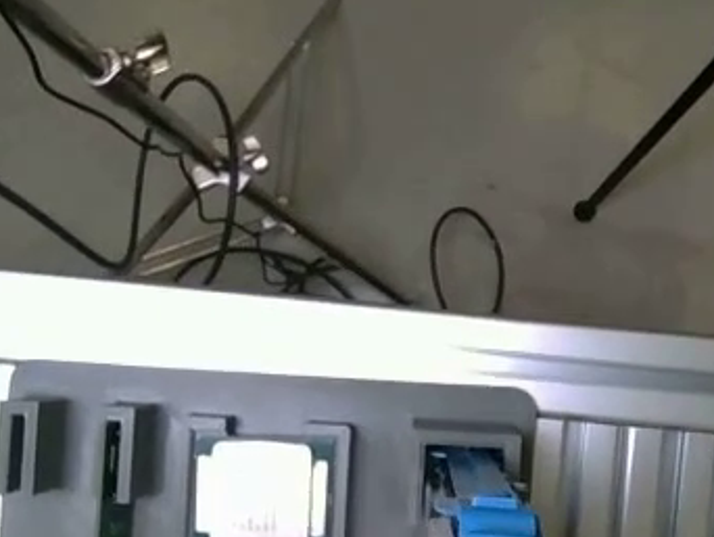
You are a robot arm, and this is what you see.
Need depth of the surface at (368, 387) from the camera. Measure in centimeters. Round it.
32 centimeters
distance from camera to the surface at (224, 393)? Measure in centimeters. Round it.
32 centimeters
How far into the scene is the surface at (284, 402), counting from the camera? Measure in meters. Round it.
0.32 meters
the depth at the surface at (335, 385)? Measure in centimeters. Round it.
32 centimeters
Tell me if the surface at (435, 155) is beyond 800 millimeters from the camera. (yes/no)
yes
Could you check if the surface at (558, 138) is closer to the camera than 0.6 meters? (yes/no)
no
